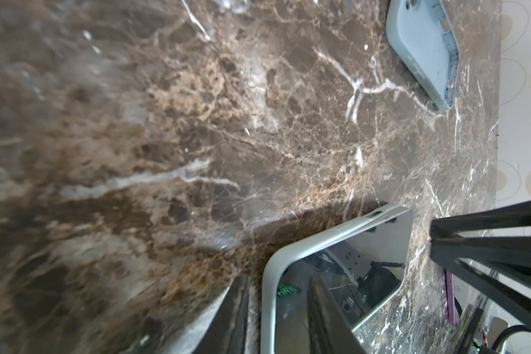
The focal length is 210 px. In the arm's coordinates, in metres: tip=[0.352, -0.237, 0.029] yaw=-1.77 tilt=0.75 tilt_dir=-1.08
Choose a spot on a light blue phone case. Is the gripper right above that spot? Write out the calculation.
Light blue phone case: at (420, 33)
Going straight down, the gripper lands at: (272, 285)
Offset right in the image ≈ 0.175 m
Offset up in the image ≈ 0.168 m
Image right, in the arm's axes = (cos(yaw), sin(yaw)) = (cos(-1.77), sin(-1.77)) = (-0.198, -0.980)
Image up, in the arm's axes = (-sin(yaw), cos(yaw)) = (0.980, -0.198)
Move = offset right × image right + offset up × image up = 0.175 × (-0.198, -0.980) + 0.168 × (0.980, -0.198) = (0.130, -0.205) m
Target = tip + move = (0.352, -0.237) + (0.130, -0.205) = (0.482, -0.442) m
Length of the move = √(0.130² + (-0.205)²) = 0.243 m
Lined up (within 0.02 m)? 0.243 ≥ 0.02, so no
